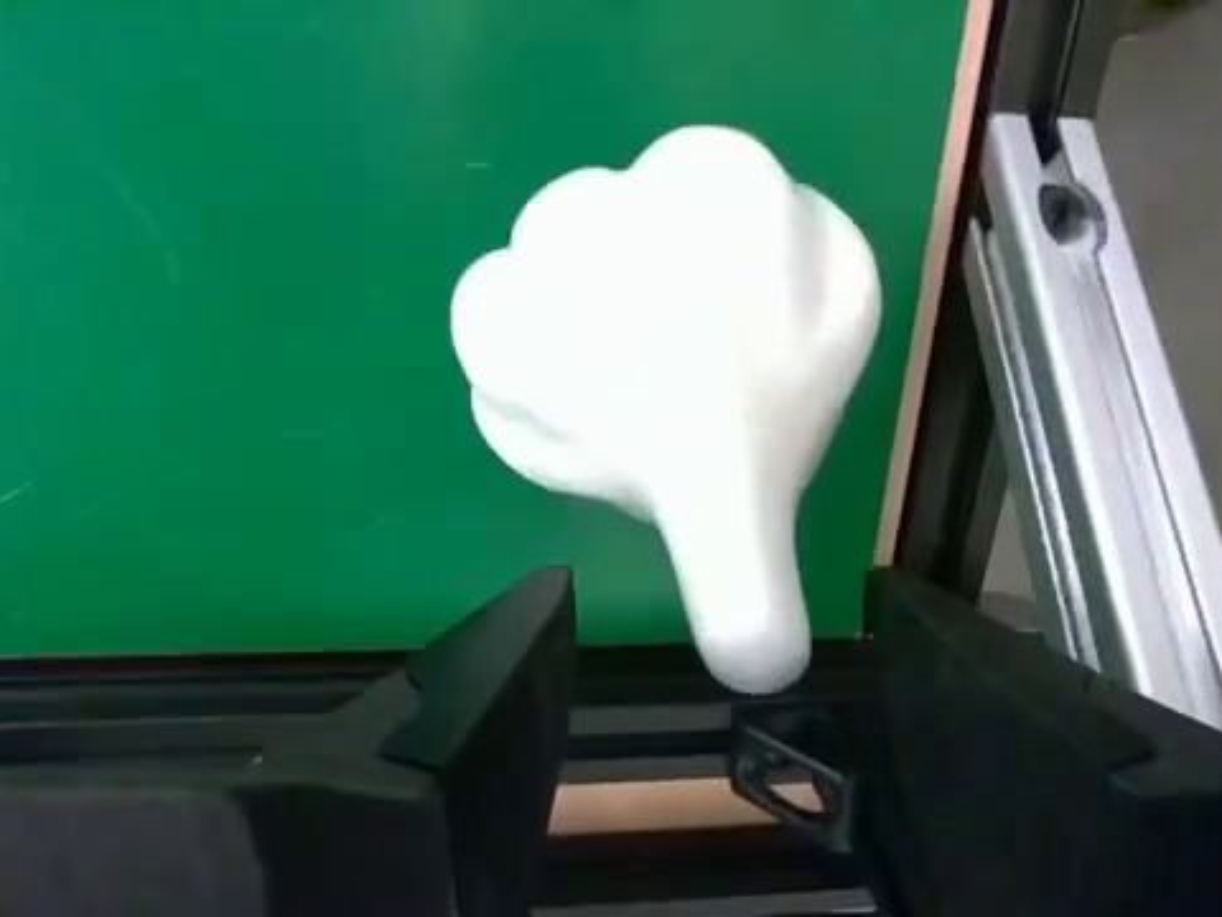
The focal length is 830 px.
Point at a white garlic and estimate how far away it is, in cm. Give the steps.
Pixel: (675, 334)
Edge pixels: (602, 500), (866, 241)
Size in pixels = √((866 − 602)² + (500 − 241)²) = 370 px
Real size ≈ 5.3 cm
Depth = focal length × real size ÷ size in pixels = 830 × 5.3 ÷ 370 = 11.9 cm
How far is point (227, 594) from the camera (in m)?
0.163
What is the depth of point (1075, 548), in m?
0.121
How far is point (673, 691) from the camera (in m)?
0.170
